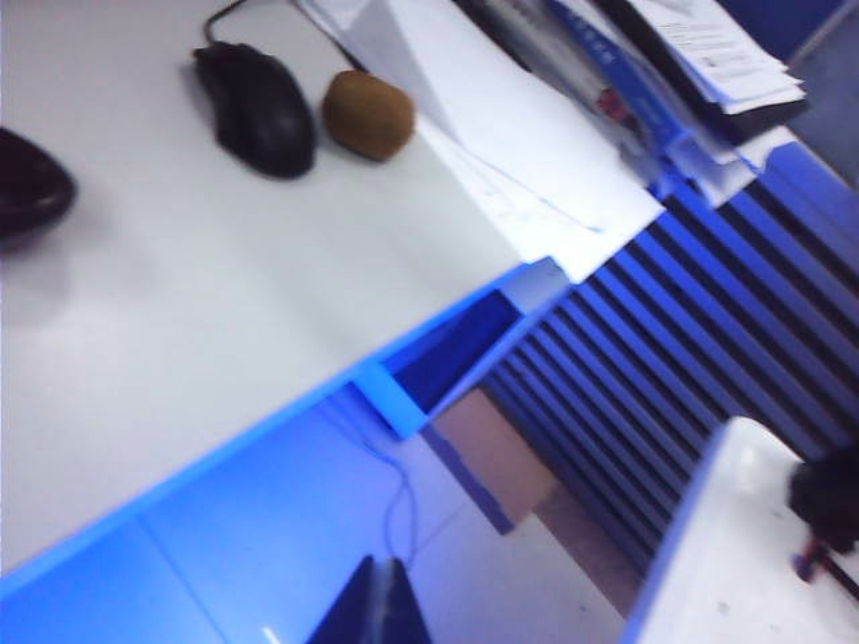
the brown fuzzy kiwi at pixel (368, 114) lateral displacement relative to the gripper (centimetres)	4.5 left
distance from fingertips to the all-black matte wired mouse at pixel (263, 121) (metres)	0.352
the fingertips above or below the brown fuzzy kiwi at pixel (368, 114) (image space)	below
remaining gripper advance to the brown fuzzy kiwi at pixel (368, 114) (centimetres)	38.1
